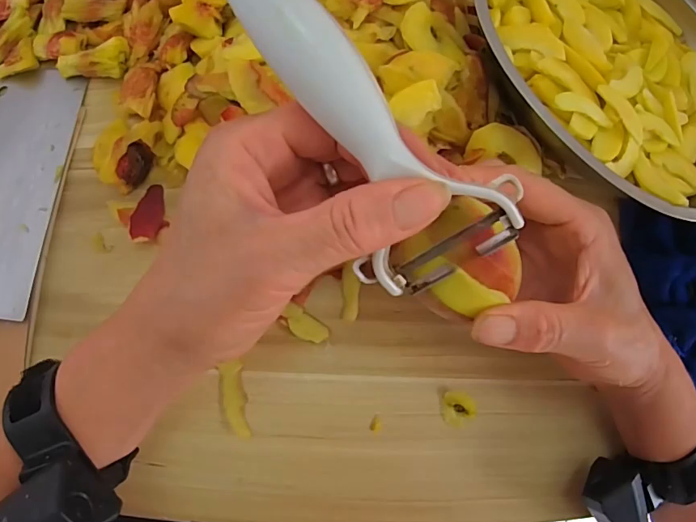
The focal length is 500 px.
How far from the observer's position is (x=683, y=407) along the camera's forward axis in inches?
8.69

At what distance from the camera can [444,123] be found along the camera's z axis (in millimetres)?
280

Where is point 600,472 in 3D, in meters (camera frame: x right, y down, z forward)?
(0.154, 0.120, 0.251)

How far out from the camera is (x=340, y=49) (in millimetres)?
156

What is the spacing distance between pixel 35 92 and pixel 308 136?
0.255 m

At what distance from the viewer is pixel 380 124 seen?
6.29 inches

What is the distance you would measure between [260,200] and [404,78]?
147mm

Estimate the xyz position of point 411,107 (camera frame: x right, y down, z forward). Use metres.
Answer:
(0.035, -0.085, 0.264)

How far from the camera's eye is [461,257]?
0.596 feet

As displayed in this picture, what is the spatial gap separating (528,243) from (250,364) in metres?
0.163

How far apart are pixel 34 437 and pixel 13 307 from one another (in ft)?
0.368

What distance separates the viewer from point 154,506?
0.804 ft

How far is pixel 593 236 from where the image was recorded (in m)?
0.205

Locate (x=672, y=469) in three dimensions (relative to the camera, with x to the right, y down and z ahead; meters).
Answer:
(0.196, 0.114, 0.230)

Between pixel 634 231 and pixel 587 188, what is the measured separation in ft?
0.147

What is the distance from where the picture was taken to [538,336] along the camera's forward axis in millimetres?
187

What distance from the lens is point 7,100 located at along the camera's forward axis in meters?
0.292
